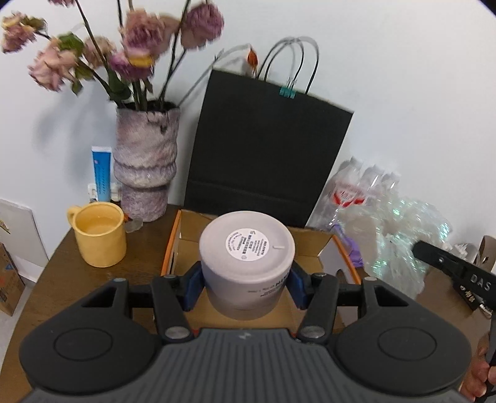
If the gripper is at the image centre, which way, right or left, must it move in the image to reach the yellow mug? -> left
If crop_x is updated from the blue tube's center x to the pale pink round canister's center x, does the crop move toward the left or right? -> right
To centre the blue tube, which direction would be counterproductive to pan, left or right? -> right
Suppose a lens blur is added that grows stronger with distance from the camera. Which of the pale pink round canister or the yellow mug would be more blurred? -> the yellow mug
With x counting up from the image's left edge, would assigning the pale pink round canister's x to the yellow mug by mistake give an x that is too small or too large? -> too large
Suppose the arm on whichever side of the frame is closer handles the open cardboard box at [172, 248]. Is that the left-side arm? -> yes
